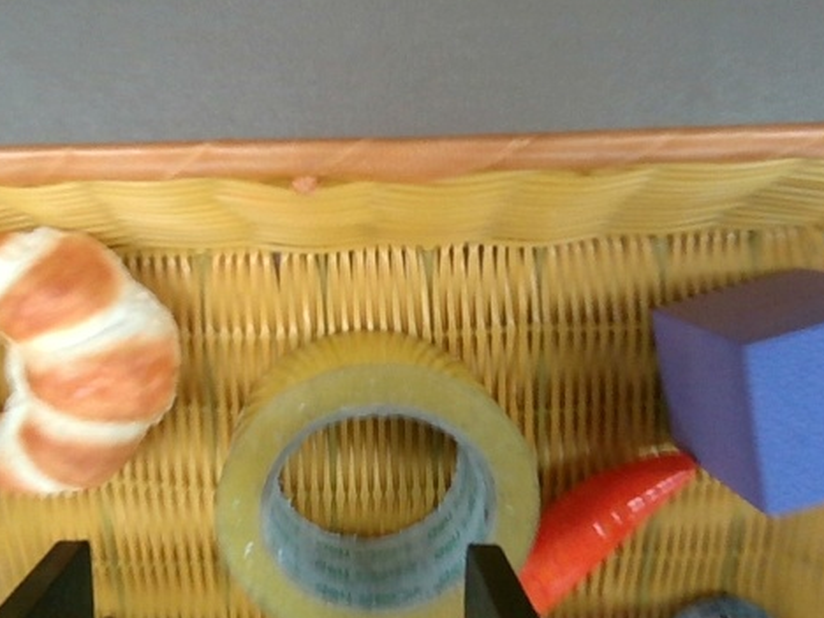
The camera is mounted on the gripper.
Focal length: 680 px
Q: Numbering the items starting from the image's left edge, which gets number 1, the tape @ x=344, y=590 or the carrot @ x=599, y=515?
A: The tape
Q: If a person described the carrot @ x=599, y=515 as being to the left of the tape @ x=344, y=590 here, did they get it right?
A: No
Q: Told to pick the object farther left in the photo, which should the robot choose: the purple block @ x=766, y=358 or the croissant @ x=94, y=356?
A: The croissant
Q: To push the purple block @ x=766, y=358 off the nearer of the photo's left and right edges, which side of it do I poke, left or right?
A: Left
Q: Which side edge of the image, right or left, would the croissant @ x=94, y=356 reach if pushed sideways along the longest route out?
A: Right
